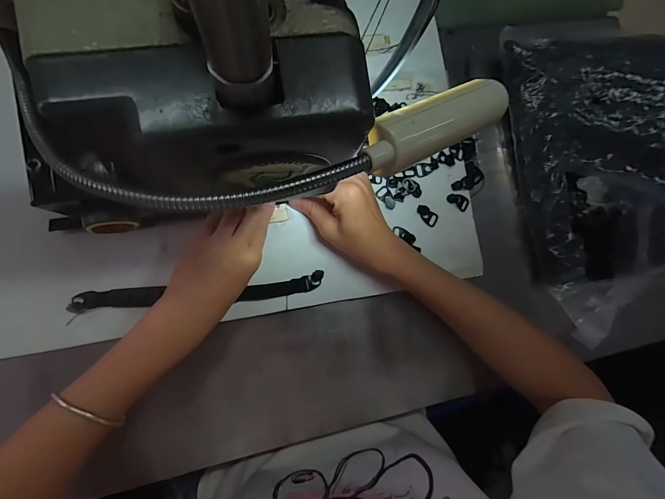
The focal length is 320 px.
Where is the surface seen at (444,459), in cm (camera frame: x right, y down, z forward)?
(10.7, 20.1, 31.0)

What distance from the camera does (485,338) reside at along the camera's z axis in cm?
30.8

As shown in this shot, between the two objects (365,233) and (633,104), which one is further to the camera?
(633,104)

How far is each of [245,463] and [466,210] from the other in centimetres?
38.5

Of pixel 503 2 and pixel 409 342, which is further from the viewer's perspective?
pixel 503 2

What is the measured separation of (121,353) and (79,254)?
0.124 metres

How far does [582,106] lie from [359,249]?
0.959ft

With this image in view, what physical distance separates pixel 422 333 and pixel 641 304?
283mm

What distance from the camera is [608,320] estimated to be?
13.89 inches

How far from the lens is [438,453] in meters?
0.318

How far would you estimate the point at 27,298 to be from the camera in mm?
292

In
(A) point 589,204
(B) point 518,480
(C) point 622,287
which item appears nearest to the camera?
(B) point 518,480

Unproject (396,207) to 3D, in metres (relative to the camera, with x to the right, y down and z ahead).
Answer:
(0.071, -0.046, 0.354)

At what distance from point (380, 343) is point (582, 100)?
34.1 centimetres

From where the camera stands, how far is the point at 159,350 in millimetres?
254

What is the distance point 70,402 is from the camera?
0.236 metres

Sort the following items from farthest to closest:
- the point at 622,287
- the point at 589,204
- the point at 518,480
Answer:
the point at 589,204, the point at 622,287, the point at 518,480

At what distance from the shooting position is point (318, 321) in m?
0.349

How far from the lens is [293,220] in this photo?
0.336m

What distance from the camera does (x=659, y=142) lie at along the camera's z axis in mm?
358

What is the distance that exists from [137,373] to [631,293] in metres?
0.490

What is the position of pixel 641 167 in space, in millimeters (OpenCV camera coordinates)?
(346, -92, 362)

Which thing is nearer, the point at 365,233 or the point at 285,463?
the point at 365,233
